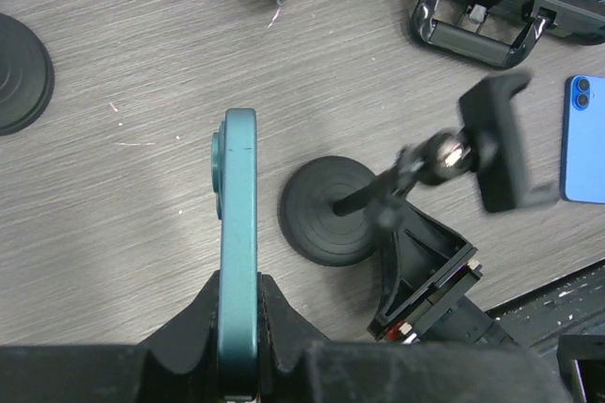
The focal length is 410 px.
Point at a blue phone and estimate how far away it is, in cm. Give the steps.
Location: (595, 93)
Edge pixels: (588, 201), (595, 77)
Apparent size = sqrt((595 - 588)^2 + (201 - 77)^2) = 124 px
Actual size: about 14.5 cm
Distance = focal length * actual size / apparent size = 410 * 14.5 / 124 = 47.9 cm
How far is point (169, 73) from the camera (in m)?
0.401
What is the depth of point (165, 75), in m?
0.401
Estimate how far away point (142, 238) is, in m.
0.397
